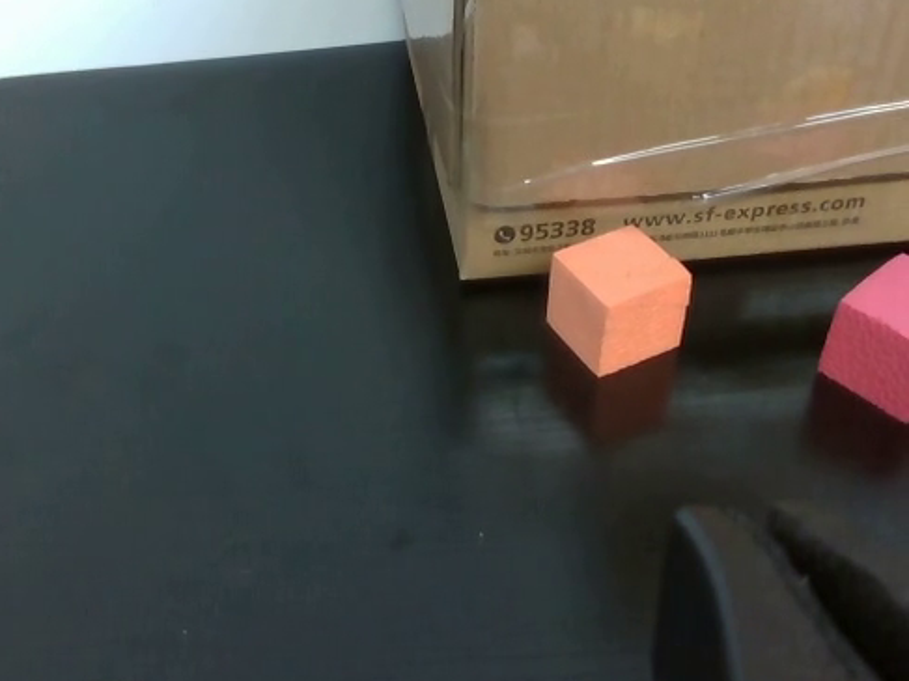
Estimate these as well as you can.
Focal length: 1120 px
the orange block - width (millimeters): 55
